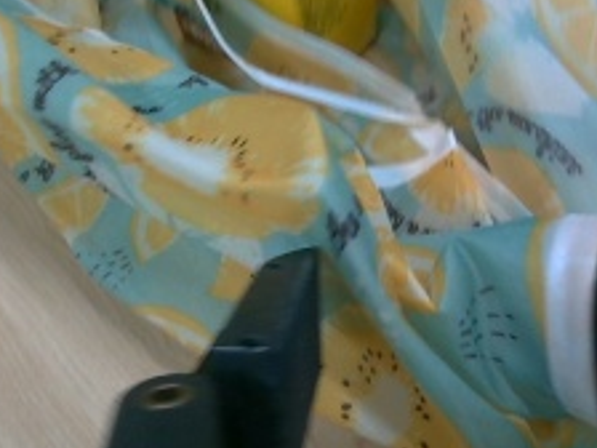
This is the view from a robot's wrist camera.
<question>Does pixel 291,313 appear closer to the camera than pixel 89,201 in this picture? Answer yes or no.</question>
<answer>Yes</answer>
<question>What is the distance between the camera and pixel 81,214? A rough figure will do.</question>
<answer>17 cm</answer>
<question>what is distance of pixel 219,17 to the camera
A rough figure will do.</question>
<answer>19 cm</answer>
